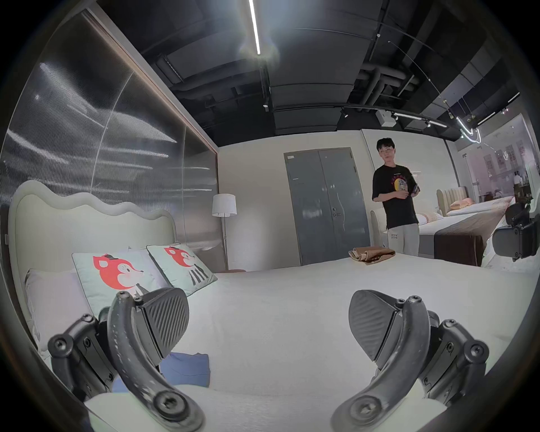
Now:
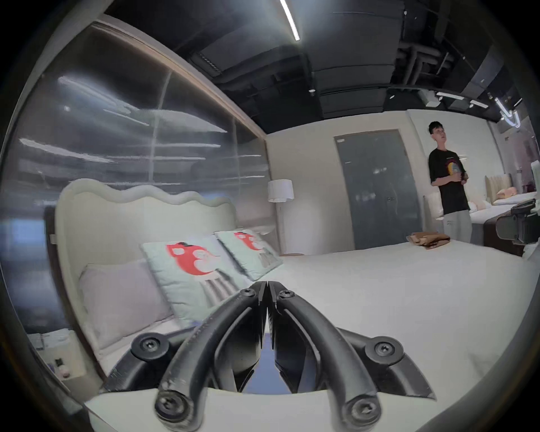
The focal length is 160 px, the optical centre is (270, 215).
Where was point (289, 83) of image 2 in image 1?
[247, 97]
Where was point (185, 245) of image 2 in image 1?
[110, 258]
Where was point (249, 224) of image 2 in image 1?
[191, 238]
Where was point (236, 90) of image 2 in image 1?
[195, 100]
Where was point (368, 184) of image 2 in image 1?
[315, 200]
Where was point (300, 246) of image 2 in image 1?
[246, 261]
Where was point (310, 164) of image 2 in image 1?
[258, 179]
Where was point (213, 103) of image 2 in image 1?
[166, 111]
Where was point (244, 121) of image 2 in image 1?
[196, 132]
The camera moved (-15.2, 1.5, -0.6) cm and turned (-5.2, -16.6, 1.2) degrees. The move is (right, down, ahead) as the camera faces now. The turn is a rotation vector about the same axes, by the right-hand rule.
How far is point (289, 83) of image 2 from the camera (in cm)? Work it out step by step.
Match in image 1: (247, 97)
Lens distortion: too large to triangulate
Estimated depth ≈ 260.7 cm
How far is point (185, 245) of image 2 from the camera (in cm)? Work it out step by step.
Match in image 1: (110, 258)
Lens distortion: too large to triangulate
Estimated depth ≈ 64.7 cm
